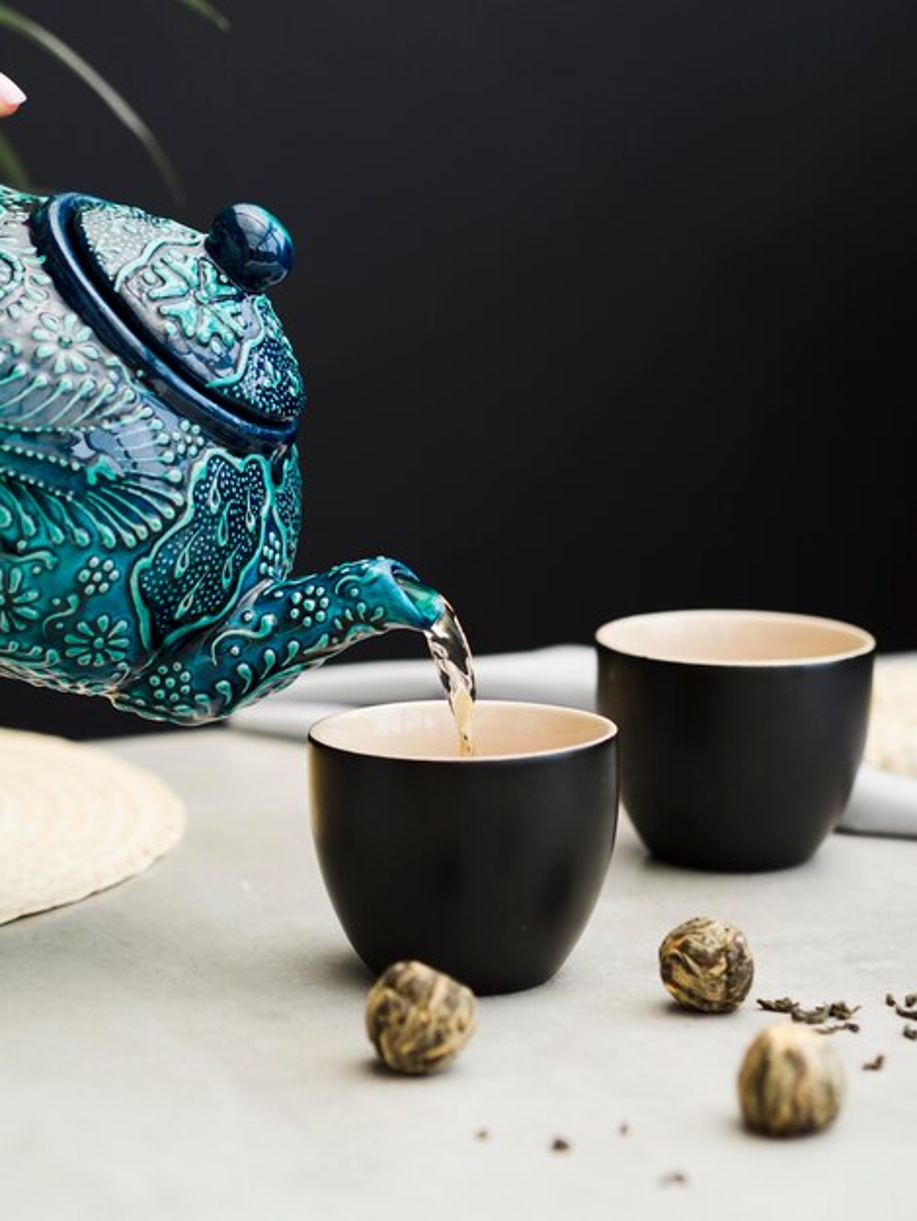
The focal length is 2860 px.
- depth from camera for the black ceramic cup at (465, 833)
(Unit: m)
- 0.698 metres
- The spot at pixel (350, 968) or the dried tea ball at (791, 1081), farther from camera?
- the spot at pixel (350, 968)
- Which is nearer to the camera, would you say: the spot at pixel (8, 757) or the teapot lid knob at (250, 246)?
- the teapot lid knob at (250, 246)
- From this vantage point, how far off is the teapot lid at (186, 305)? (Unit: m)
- 0.714 metres
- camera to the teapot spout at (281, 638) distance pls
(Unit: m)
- 0.728 metres
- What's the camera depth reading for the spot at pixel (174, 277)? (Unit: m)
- 0.716 metres
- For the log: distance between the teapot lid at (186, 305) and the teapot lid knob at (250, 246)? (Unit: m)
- 0.024 metres
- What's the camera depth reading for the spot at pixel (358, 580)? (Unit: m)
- 0.724 metres
